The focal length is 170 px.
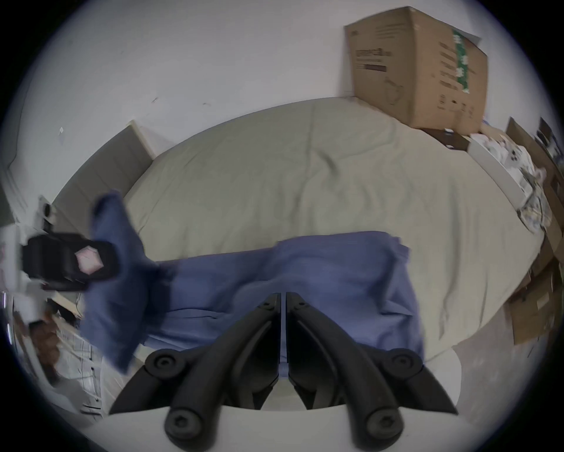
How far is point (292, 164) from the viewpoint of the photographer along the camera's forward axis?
377mm

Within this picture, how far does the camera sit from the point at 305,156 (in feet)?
1.268

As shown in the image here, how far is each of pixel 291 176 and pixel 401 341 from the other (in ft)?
1.147

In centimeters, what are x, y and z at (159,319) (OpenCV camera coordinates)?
(-20.7, 15.7, 20.3)

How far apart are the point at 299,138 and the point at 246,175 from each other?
0.690 ft

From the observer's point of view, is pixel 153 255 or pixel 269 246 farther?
pixel 153 255

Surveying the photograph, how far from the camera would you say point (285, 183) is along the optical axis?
33.7 centimetres

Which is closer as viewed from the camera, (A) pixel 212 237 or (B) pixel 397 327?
(B) pixel 397 327

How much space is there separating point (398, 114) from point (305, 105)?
484 mm

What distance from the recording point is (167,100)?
0.713 metres

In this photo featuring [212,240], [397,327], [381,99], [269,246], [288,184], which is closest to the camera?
[397,327]

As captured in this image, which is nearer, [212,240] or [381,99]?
[212,240]

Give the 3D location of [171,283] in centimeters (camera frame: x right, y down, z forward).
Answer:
(-19.3, 10.0, 24.1)

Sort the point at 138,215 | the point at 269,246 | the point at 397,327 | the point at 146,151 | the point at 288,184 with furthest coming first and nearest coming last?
the point at 146,151
the point at 138,215
the point at 288,184
the point at 269,246
the point at 397,327

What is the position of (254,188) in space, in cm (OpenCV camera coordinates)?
(-5.8, -8.1, 35.1)

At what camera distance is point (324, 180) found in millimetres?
315

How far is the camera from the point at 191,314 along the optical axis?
0.218m

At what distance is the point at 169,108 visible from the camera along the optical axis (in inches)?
29.82

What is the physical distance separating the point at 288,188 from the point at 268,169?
0.095 metres

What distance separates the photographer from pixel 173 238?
0.321 m

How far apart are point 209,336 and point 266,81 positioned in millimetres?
1146

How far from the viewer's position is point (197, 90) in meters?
0.715

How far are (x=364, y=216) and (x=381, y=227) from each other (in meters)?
0.033
